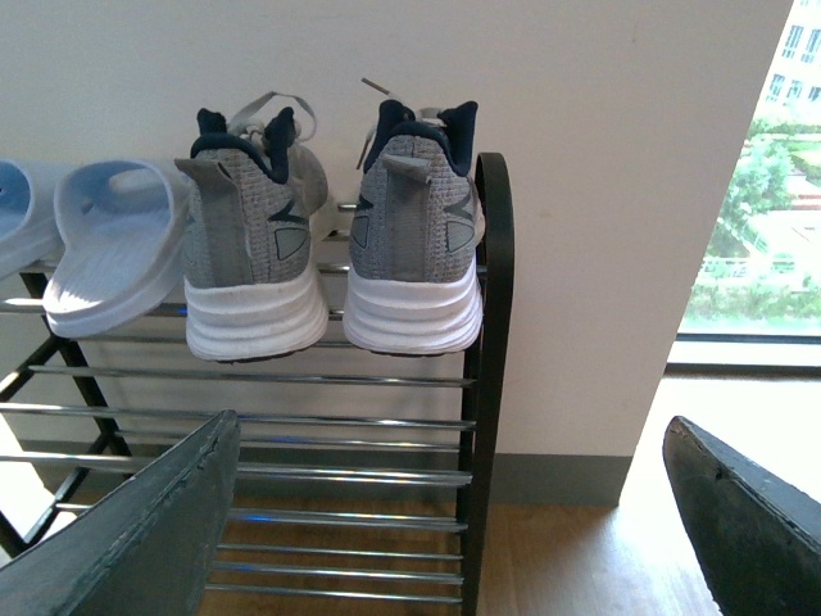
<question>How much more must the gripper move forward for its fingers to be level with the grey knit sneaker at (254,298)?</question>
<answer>approximately 0.165 metres</answer>
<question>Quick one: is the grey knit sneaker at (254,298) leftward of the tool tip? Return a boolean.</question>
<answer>true</answer>
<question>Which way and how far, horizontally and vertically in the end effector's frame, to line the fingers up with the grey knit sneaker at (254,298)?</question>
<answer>left 0.092 metres; down 0.060 metres</answer>
